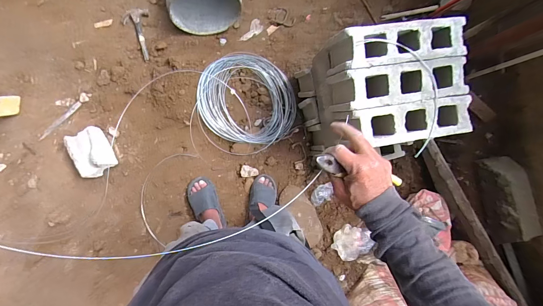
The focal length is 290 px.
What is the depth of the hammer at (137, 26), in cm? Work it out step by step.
Opposite edges: (143, 9), (145, 61)
True size across the view ≈ 24.3 cm
Size in pixels = sqrt((145 - 143)^2 + (61 - 9)^2) = 52 px
Distance = focal length * true size / size in pixels = 290 * 24.3 / 52 = 135.5 cm
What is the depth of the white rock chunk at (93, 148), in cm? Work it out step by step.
Opposite edges: (80, 131), (102, 175)
True size across the view ≈ 21.5 cm
Size in pixels = sqrt((102 - 80)^2 + (175 - 131)^2) = 49 px
Distance = focal length * true size / size in pixels = 290 * 21.5 / 49 = 127.2 cm
